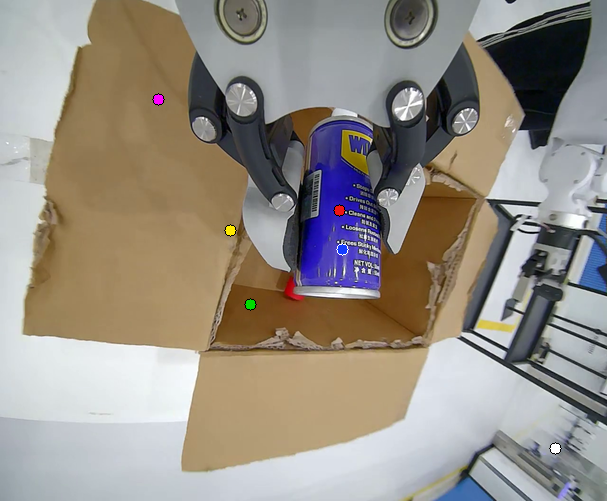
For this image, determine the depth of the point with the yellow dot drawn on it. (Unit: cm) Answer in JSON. {"value_cm": 17.2}
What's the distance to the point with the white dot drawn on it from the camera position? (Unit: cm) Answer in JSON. {"value_cm": 324.3}
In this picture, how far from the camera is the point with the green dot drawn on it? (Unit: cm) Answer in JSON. {"value_cm": 28.6}
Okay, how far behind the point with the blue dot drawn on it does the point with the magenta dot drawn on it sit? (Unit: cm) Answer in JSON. {"value_cm": 3.7}
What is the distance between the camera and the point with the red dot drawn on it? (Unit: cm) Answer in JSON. {"value_cm": 10.2}
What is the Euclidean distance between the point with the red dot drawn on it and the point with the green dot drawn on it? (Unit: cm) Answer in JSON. {"value_cm": 22.4}
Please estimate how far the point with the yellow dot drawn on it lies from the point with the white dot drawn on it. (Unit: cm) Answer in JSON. {"value_cm": 581.6}
